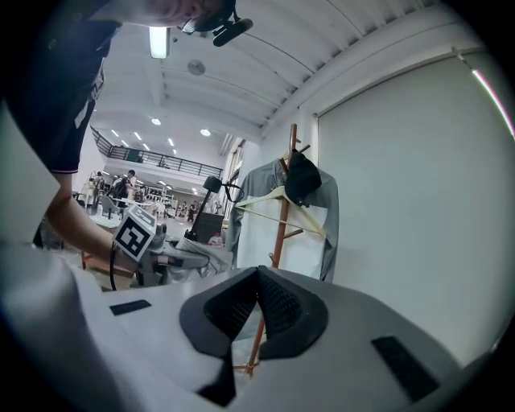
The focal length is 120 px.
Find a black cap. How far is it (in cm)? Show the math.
Pixel: (305, 179)
Edges: (288, 168), (313, 193)
Apparent size = √((313 − 288)² + (193 − 168)²) = 35 px
True size ≈ 13.6 cm
Distance from the camera = focal length × true size / apparent size = 120 × 13.6 / 35 = 46.6 cm
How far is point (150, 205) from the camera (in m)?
2.465
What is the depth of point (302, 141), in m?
1.175
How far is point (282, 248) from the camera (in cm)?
53.1
